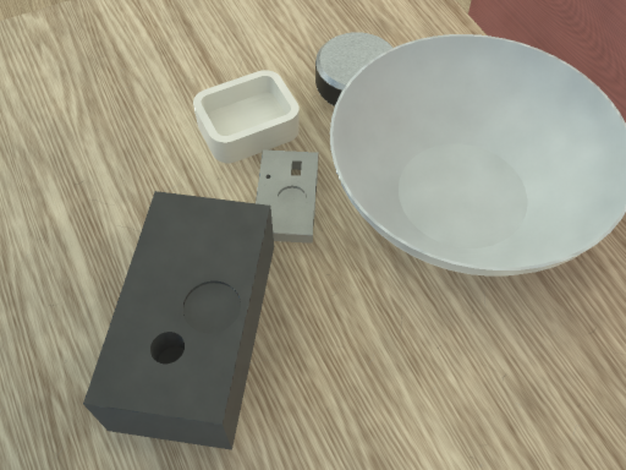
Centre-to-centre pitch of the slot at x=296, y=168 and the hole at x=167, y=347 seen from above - 0.216 m
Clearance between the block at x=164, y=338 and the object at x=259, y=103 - 0.085 m
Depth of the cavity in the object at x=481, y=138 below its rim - 0.077 m
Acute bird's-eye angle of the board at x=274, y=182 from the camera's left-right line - 86 deg
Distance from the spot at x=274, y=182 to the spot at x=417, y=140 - 0.144 m
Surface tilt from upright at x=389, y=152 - 50 deg
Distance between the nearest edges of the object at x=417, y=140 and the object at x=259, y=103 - 0.062 m
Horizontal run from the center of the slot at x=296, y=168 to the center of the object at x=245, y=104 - 0.079 m
